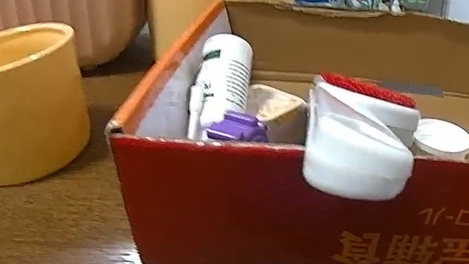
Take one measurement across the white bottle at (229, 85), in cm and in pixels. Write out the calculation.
True size ≈ 2.9 cm
Endpoints: (196, 80), (248, 88)
Size in pixels = √((248 − 196)² + (88 − 80)²) = 53 px
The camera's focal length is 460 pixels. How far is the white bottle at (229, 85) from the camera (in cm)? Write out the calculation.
Depth = focal length × true size ÷ size in pixels = 460 × 2.9 ÷ 53 = 25.2 cm
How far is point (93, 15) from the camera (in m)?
0.344
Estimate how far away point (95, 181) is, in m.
0.255
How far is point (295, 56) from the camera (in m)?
0.362
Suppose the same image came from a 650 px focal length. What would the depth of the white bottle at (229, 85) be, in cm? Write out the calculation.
Depth = focal length × true size ÷ size in pixels = 650 × 2.9 ÷ 53 = 35.6 cm
